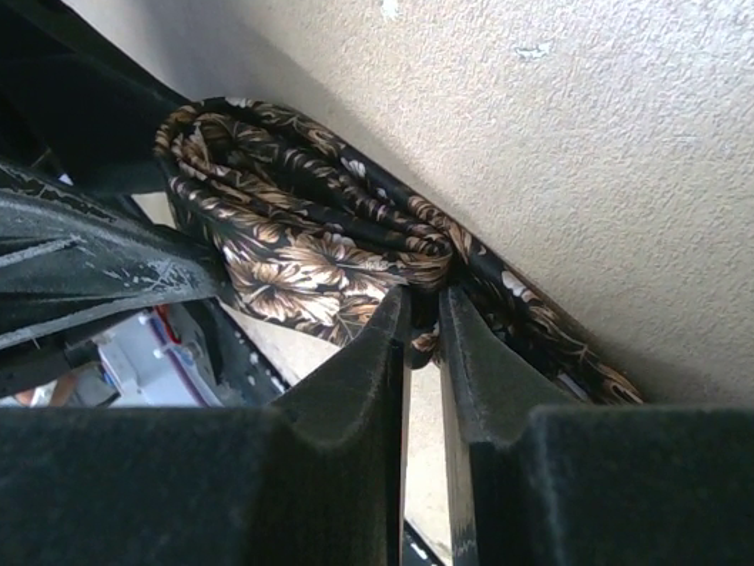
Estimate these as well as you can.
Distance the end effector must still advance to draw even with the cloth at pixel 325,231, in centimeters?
0.9
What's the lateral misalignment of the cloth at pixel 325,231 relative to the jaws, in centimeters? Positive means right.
-2.3
